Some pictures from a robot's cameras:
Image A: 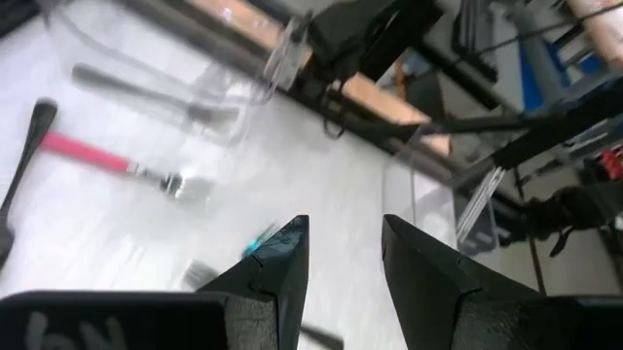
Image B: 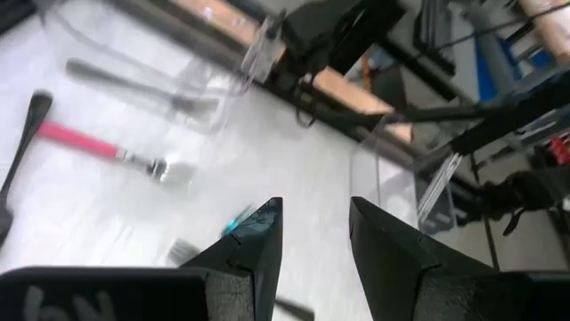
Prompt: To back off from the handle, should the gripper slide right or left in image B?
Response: right

